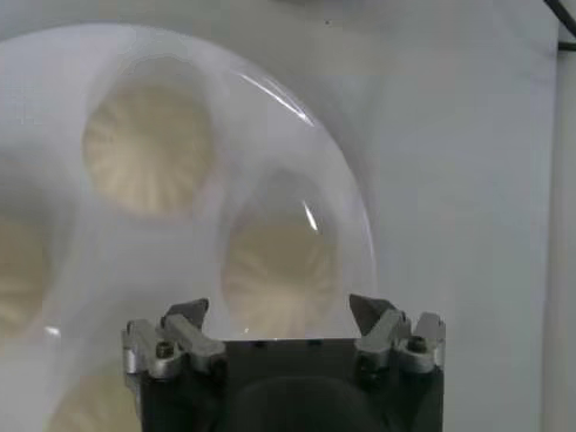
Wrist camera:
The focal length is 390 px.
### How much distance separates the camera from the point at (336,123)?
31.1 cm.

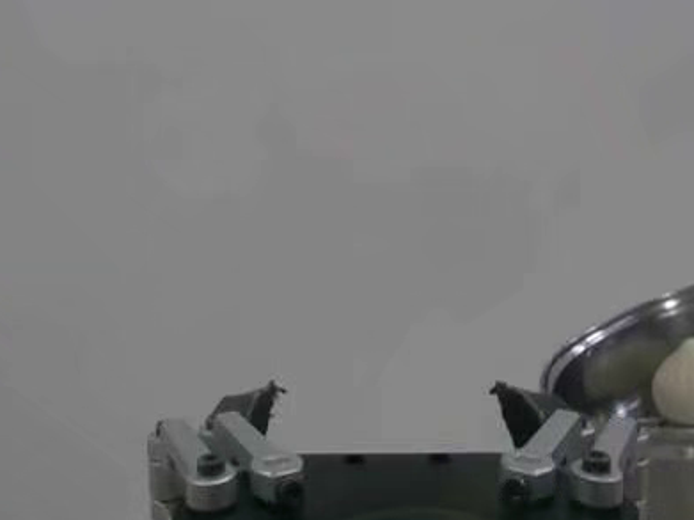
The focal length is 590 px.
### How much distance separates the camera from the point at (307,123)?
58.9 cm.

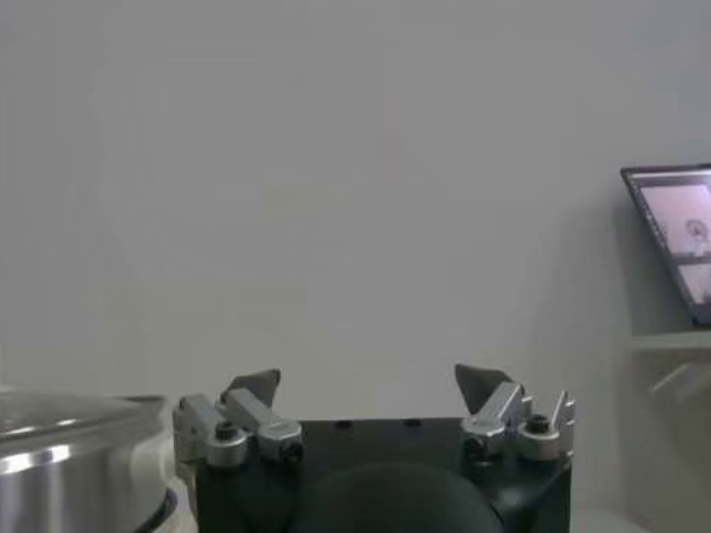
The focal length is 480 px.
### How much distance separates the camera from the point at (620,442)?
60.7 cm.

